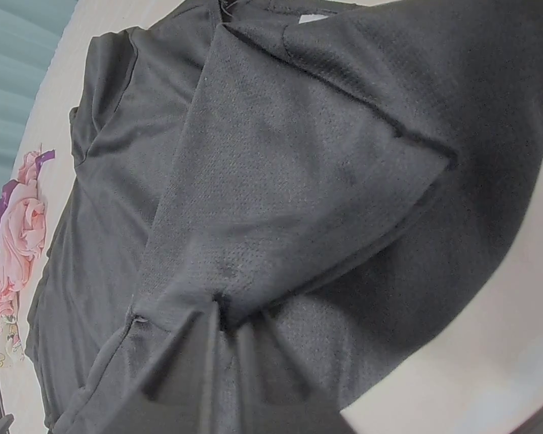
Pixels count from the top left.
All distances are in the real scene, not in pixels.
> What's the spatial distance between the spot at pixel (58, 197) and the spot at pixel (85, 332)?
I'd say 22.3 centimeters.
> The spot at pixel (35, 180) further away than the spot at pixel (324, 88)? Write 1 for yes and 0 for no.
1
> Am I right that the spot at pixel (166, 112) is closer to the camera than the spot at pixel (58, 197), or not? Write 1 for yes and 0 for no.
1
